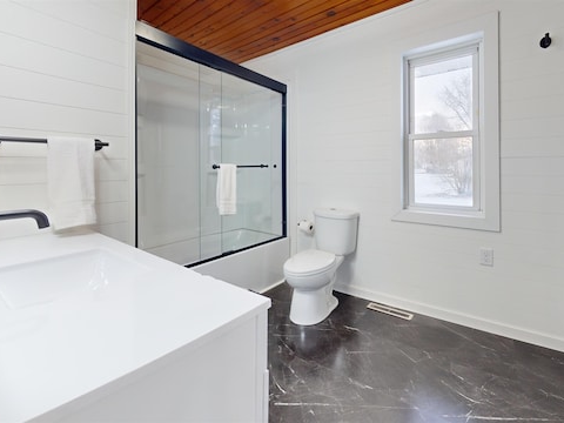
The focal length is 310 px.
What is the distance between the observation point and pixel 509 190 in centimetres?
186

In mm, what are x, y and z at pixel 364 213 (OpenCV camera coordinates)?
(686, 15, 2524)

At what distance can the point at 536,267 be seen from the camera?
1801 mm

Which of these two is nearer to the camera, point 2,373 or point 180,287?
point 2,373

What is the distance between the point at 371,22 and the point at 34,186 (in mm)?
2410

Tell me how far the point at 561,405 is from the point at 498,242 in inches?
36.2

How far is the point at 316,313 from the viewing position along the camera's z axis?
2182 mm

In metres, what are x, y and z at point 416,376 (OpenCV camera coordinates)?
(0.71, 0.86, 1.59)

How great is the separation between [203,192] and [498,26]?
2.43m

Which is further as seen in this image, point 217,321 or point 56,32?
point 56,32

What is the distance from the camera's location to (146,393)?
58cm

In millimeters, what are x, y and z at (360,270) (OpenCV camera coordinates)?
(663, 498, 2591)

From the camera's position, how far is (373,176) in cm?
245

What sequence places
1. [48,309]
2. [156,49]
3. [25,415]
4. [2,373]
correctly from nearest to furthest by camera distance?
[25,415], [2,373], [48,309], [156,49]

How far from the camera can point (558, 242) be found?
1.72 meters

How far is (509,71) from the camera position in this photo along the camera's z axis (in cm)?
182

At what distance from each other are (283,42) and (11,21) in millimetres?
1951

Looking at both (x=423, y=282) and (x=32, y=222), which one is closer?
(x=32, y=222)

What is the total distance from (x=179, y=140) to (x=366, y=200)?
1635mm

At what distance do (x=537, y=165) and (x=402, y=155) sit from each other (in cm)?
83

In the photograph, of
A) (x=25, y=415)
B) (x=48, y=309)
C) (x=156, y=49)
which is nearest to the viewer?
(x=25, y=415)

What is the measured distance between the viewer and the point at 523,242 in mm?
1836

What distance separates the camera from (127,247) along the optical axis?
56.2 inches
